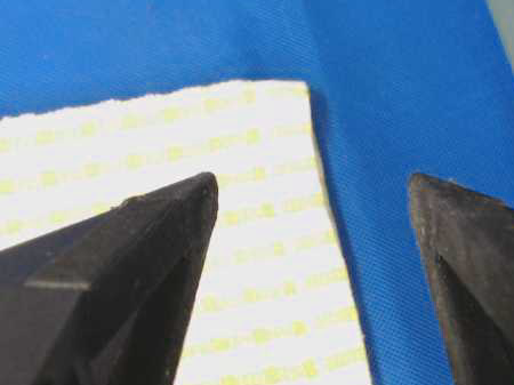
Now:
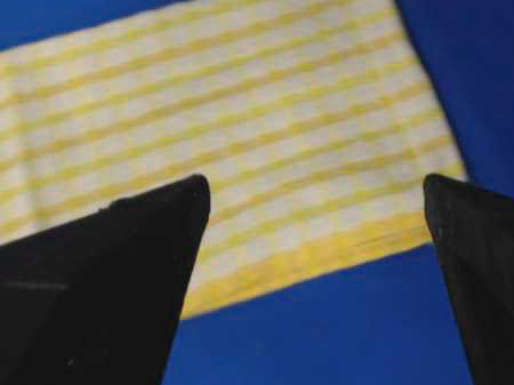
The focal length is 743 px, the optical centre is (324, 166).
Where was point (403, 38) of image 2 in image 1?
[328, 202]
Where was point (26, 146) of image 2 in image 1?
out of view
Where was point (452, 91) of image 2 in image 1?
[379, 282]
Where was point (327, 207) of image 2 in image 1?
out of view
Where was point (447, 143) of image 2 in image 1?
[363, 357]
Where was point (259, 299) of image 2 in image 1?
out of view
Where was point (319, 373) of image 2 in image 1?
out of view
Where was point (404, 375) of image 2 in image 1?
out of view
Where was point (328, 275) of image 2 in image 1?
out of view
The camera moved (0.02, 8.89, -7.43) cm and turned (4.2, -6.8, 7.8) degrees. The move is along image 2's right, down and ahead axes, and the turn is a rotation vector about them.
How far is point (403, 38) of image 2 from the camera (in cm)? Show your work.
In image 1: (328, 202)
Lens distortion: small
Without the rotation = (328, 202) rotated by (-4.2, 6.8, -7.8) degrees = (425, 250)
Shift in y = 250 - 38 = 212 px
Pixels from centre = 250 - 166 = 84 px
Depth = (focal length * move down - pixels from centre * move ahead) / shift = (743 * 8.89 - 84 * (-7.43)) / 212 = (6605.27 - (-624.12)) / 212 = 7229.39 / 212 = 34.1 cm
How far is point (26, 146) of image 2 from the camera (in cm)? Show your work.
In image 1: out of view, so can't triangulate
Estimated depth ≈ 32.1 cm
